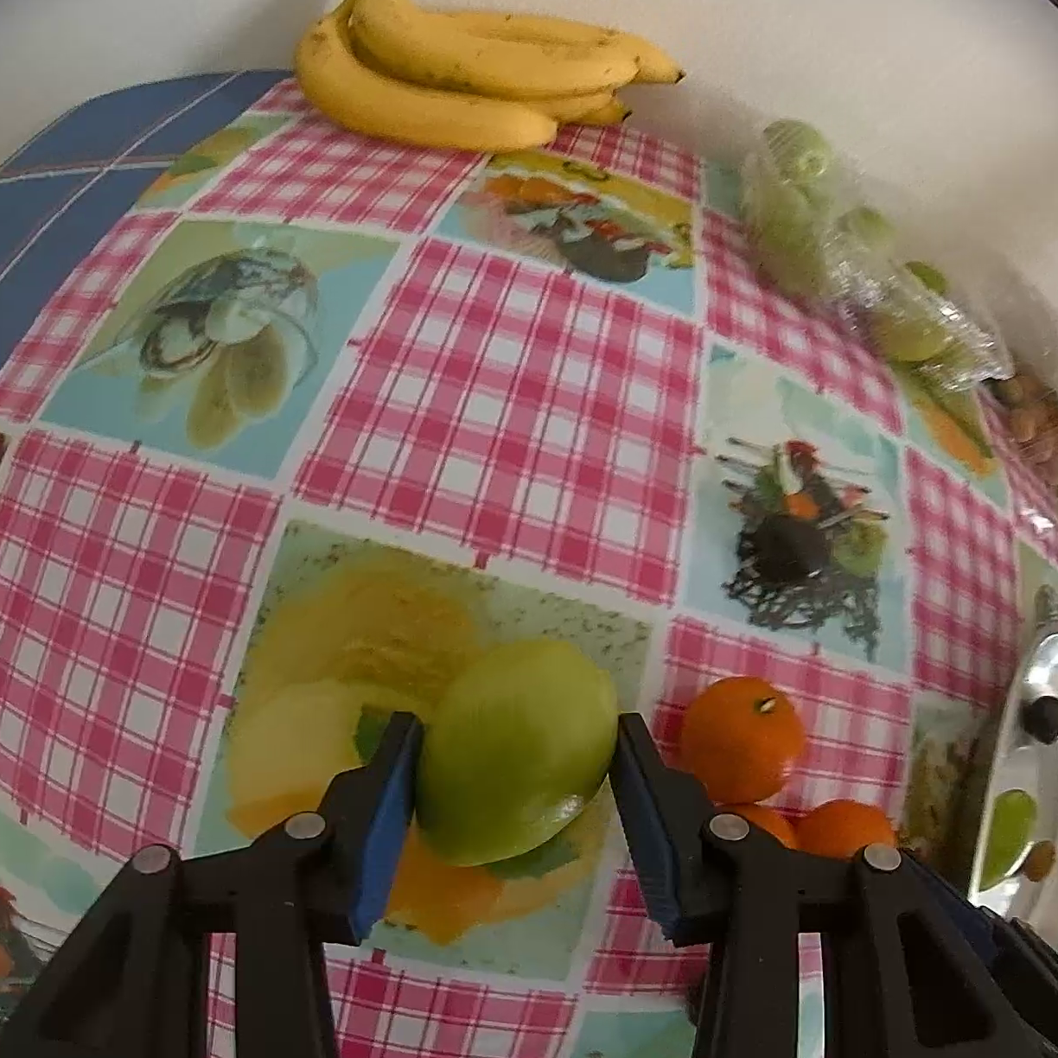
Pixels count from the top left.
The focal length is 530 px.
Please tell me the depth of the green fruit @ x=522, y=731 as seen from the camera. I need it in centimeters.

9.7 cm.

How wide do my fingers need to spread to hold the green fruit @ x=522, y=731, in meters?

Just about 0.037 m.

